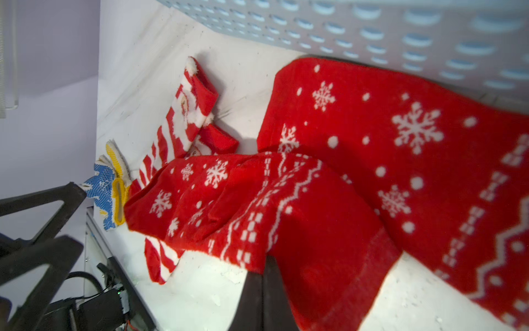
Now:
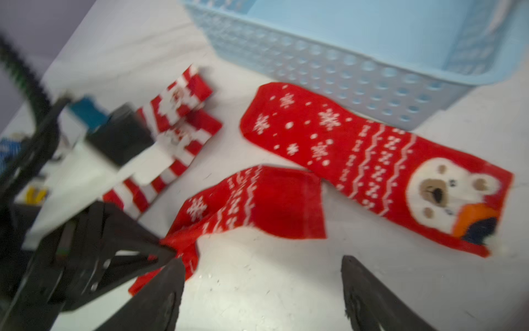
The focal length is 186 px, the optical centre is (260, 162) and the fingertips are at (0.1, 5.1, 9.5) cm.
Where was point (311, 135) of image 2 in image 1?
[376, 168]
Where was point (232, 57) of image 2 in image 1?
[229, 30]
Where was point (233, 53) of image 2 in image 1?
[225, 26]
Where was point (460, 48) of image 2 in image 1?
out of view
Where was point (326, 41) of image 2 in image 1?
out of view
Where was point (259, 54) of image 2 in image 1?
[258, 24]
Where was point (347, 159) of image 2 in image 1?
[464, 219]
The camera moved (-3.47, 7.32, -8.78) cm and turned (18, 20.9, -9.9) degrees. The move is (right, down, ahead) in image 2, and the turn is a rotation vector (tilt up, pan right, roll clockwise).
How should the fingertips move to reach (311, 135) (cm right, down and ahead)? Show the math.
Match in image 1: (376, 168)
Lens distortion: small
Without the rotation = (376, 168) rotated by (-18, -20.9, 9.9) degrees = (294, 238)
Shift in y = 238 - 135 = 103 px
Pixels from centre = 238 - 162 = 76 px
Depth = (focal length * move down - pixels from centre * move ahead) / shift = (186 * 7.32 - 76 * (-8.78)) / 103 = (1361.52 - (-667.28)) / 103 = 2028.8 / 103 = 19.7 cm
Right of the camera: about 5.4 cm
Down from the camera: about -2.7 cm
Offset = (right, down, depth) - fingertips = (5.4, -2.7, 19.7) - (0.1, 5.1, 9.5) = (5.3, -7.8, 10.2) cm
Between the fingers? no
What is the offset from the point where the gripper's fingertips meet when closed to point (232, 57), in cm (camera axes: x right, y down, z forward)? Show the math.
Match in image 1: (229, 30)
Lens distortion: small
Without the rotation = (229, 30) rotated by (-18, -20.9, 9.9) degrees = (181, 87)
Shift in x = 181 - 232 = -51 px
Pixels from centre = 181 - 260 = -79 px
Depth = (focal length * move right - pixels from centre * move ahead) / shift = (186 * (-3.47) - (-79) * (-8.78)) / (-51) = (-645.42 - 693.62) / (-51) = -1339.04 / (-51) = 26.3 cm
Right of the camera: about -4.0 cm
Down from the camera: about -13.8 cm
Offset = (right, down, depth) - fingertips = (-4.0, -13.8, 26.3) - (0.1, 5.1, 9.5) = (-4.1, -18.9, 16.8) cm
Between the fingers? no
